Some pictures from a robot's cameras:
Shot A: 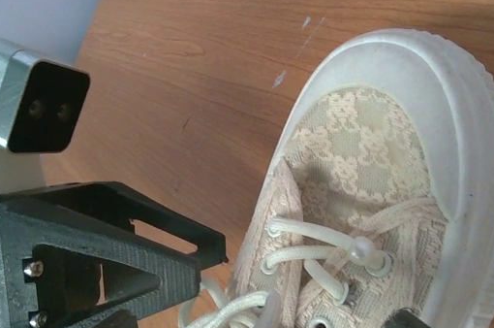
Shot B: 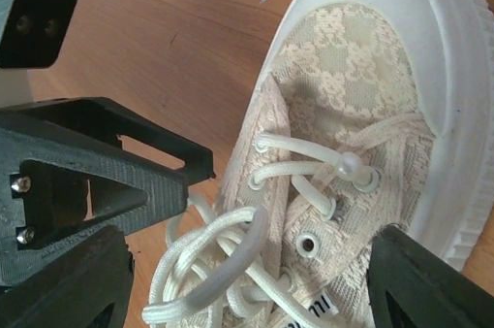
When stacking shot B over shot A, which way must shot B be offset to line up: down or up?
down
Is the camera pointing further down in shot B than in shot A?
yes
